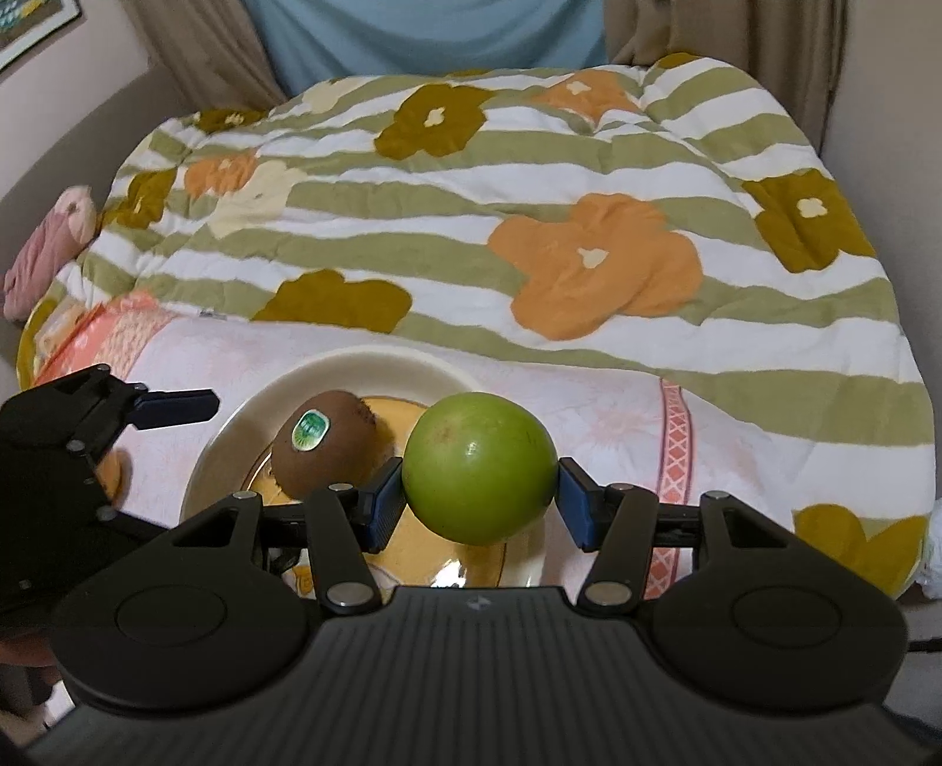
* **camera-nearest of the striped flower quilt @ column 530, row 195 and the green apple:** green apple
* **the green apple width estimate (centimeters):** 4.4
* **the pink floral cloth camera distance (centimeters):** 23.3
